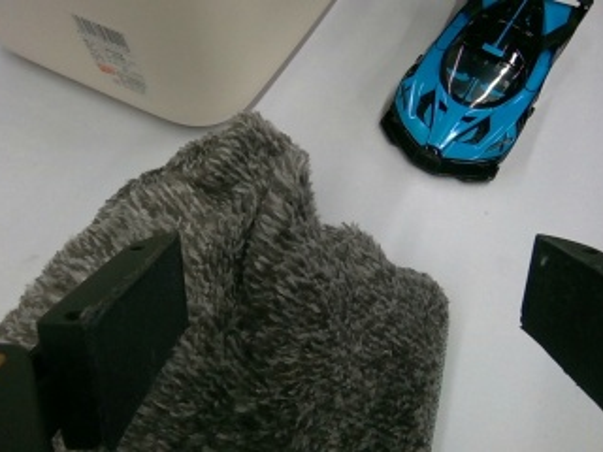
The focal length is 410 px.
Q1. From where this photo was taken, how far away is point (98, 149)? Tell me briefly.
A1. I'd say 0.219m.

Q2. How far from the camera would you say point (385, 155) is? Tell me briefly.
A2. It's about 0.219m away.

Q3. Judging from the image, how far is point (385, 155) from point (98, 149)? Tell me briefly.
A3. Approximately 0.152m.

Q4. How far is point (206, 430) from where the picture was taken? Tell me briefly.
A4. It's about 0.111m away.

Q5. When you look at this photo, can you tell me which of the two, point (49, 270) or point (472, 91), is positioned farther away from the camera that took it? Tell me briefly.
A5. Point (472, 91) lies farther out.

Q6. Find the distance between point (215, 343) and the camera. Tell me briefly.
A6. Point (215, 343) sits about 0.113m away.

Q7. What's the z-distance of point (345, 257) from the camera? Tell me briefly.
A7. 0.125m.

